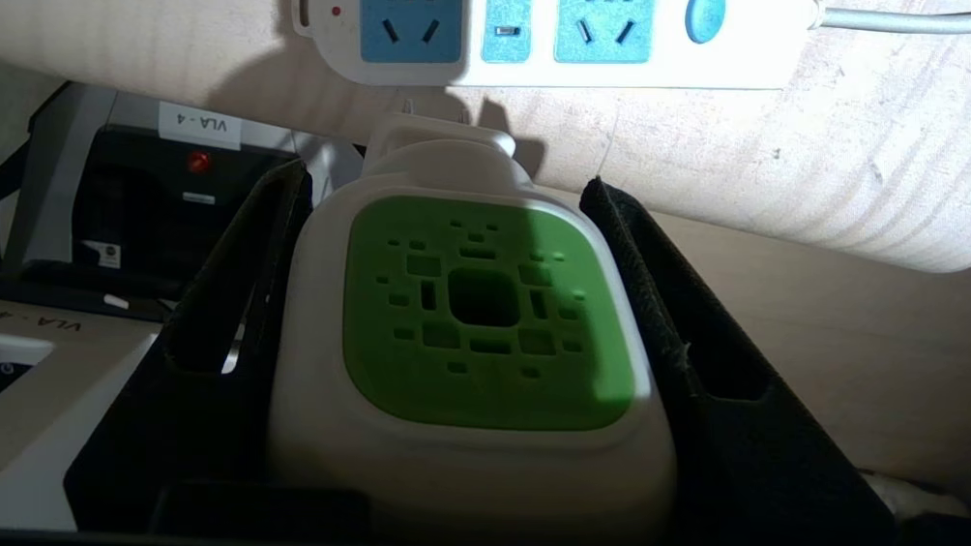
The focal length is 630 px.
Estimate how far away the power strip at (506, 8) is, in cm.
21.5
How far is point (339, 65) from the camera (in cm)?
21.1
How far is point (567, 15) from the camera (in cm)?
20.4
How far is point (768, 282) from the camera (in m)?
1.066
